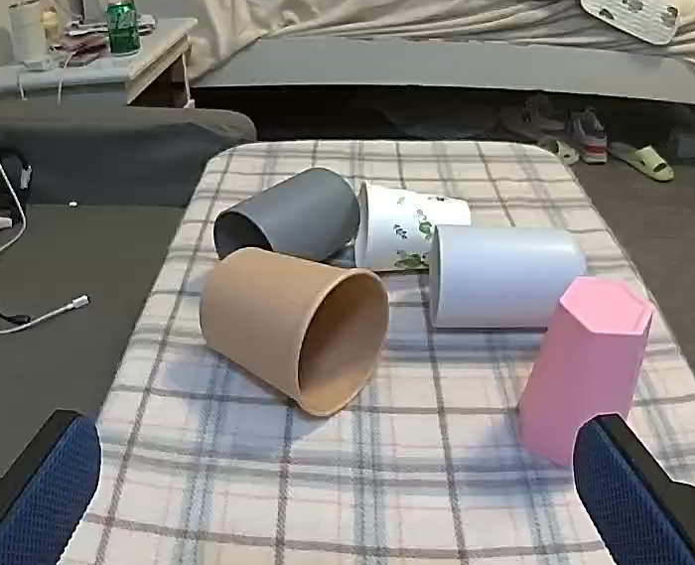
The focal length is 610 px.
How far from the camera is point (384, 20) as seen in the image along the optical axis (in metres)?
1.538

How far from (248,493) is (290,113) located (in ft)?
6.030

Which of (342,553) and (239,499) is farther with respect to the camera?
(239,499)

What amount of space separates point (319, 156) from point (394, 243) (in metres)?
0.250

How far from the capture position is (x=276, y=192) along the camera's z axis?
1.488 feet

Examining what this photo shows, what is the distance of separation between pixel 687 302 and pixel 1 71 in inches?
64.23

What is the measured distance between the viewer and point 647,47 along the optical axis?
1.493m

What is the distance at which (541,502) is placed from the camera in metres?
0.307

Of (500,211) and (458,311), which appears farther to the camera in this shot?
(500,211)

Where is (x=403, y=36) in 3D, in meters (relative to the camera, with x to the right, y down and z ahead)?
(0.153, -0.659, 1.547)

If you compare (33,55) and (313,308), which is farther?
(33,55)

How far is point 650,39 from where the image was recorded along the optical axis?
4.774ft

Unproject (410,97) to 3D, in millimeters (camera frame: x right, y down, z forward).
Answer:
(214, -620, 1992)

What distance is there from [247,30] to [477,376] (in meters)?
1.425

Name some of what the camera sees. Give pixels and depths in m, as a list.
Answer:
- dark grey cup (288,213): 0.440 m
- pink hexagonal cup (586,367): 0.294 m
- tan cup (298,328): 0.317 m
- white leaf-print cup (407,223): 0.445 m
- pale blue cup (506,278): 0.387 m
- bed (457,5): 1.499 m

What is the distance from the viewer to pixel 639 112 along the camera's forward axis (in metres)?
1.951

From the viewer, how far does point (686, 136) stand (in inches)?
70.91

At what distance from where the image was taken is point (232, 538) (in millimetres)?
294
